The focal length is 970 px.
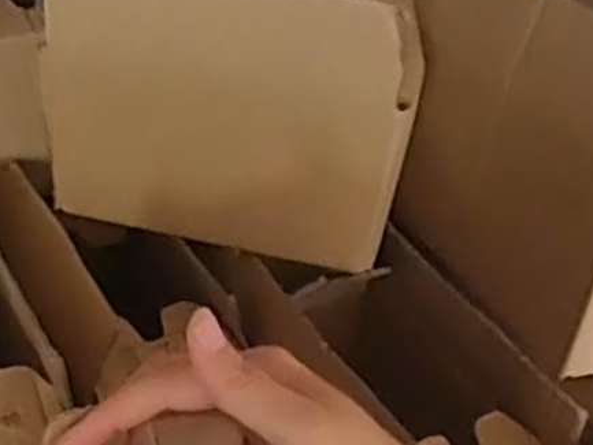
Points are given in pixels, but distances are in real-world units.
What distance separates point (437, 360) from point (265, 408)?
240 millimetres

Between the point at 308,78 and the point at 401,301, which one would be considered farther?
the point at 401,301

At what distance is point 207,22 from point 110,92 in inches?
2.74

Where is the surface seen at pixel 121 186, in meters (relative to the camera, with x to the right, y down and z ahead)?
(-0.095, -0.019, 0.520)

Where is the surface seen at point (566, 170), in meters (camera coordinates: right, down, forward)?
(0.119, -0.022, 0.449)

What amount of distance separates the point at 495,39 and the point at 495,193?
0.075 m

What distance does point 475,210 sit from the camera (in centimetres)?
51.3

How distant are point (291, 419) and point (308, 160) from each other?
0.608 feet

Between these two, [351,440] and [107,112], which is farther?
[107,112]

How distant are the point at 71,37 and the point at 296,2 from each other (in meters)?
0.112

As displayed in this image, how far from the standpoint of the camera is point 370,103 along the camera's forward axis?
451 mm

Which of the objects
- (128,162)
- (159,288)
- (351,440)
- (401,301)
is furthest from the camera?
(159,288)

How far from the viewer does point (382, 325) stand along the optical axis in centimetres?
59.0

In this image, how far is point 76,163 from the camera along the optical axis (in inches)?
20.26

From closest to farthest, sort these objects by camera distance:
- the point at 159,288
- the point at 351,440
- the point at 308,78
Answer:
1. the point at 351,440
2. the point at 308,78
3. the point at 159,288

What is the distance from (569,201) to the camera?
451 mm

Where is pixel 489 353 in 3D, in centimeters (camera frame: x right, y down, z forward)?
(9.9, 6.8, 50.9)

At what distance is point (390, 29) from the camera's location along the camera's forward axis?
42.6 centimetres

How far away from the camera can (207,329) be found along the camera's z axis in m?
0.332

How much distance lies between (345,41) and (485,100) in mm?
95

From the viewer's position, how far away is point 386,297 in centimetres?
57.7

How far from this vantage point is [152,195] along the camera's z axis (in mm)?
521
